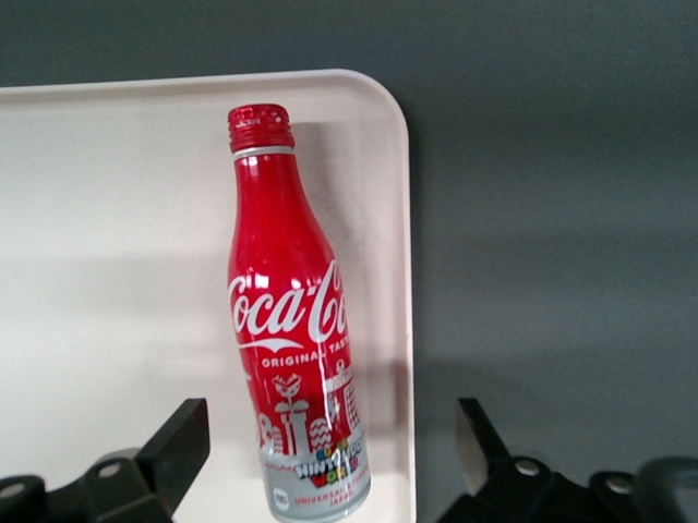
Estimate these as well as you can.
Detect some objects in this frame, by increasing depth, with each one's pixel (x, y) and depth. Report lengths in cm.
- red coca-cola bottle: [287, 299]; 16.6 cm
- white plastic tray: [118, 199]; 22.1 cm

